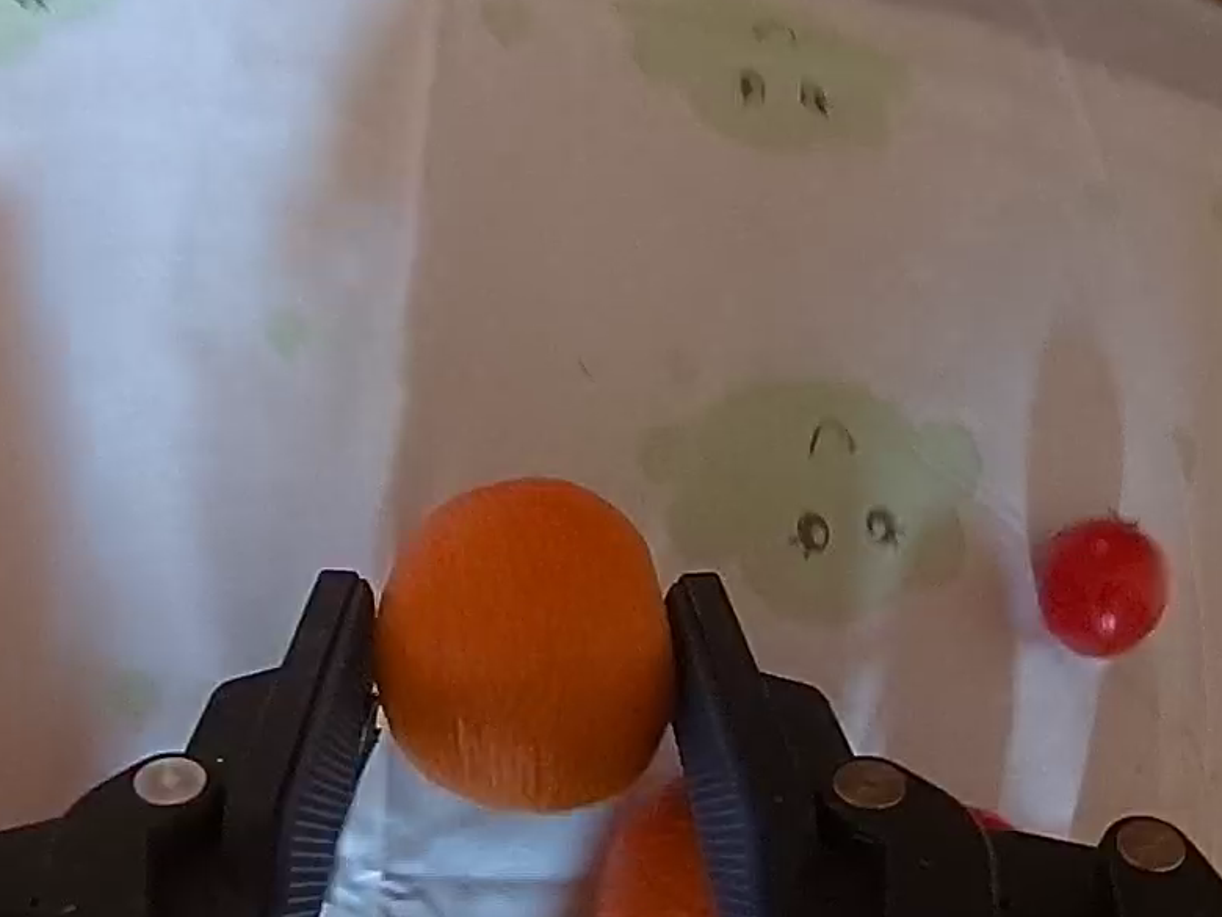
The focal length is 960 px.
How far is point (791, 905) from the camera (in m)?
0.066
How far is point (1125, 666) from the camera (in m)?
0.154
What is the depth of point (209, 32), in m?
0.170
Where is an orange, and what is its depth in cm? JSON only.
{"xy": [525, 676], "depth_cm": 10.1}
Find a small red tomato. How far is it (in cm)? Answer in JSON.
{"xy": [1100, 577], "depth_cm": 14.2}
